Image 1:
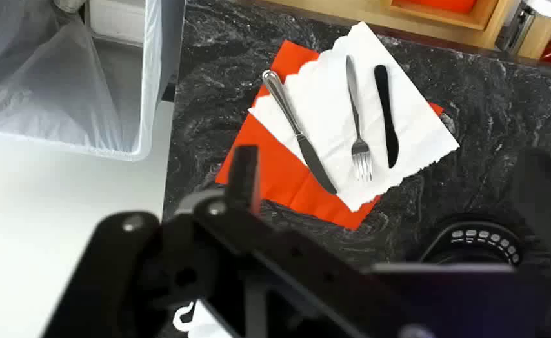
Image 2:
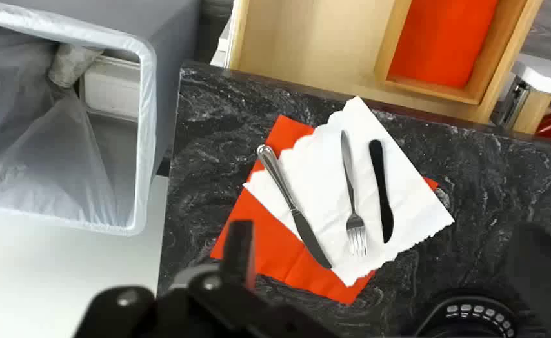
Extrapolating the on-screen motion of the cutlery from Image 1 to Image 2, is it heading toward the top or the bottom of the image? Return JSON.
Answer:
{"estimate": "the bottom"}
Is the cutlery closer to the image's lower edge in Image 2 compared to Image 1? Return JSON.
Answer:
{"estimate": "yes"}
